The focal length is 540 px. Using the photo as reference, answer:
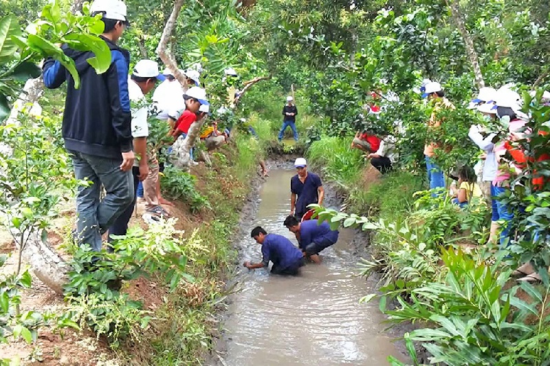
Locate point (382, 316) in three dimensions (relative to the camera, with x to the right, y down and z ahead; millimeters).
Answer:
(1070, 1323, 5406)

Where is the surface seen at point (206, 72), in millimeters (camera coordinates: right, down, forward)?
(-914, -1474, 7262)

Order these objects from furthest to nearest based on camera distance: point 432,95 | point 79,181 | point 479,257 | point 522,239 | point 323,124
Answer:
point 323,124 > point 432,95 > point 479,257 > point 522,239 > point 79,181

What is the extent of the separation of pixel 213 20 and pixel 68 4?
1.64 metres

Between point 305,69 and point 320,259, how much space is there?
812 cm

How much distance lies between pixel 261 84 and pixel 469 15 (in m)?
9.52

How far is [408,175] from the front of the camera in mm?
7398

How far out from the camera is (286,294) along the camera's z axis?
587 centimetres

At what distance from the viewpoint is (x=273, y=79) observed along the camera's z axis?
14570 millimetres

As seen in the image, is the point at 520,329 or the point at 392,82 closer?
the point at 520,329

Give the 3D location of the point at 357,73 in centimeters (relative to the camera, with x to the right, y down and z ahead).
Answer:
(107, -141, 703)

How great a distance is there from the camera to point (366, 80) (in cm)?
697

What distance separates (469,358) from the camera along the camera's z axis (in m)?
2.84

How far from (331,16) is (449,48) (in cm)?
276

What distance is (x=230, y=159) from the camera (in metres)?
10.6

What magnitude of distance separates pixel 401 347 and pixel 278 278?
1.93 meters

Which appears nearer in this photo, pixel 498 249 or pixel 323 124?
pixel 498 249

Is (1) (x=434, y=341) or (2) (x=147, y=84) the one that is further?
(2) (x=147, y=84)

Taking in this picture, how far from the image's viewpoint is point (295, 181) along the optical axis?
764cm

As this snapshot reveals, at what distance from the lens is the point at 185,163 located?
681cm

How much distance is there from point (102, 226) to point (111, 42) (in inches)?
44.6

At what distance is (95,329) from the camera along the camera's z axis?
310cm

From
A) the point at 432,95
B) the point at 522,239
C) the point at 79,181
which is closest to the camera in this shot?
the point at 79,181
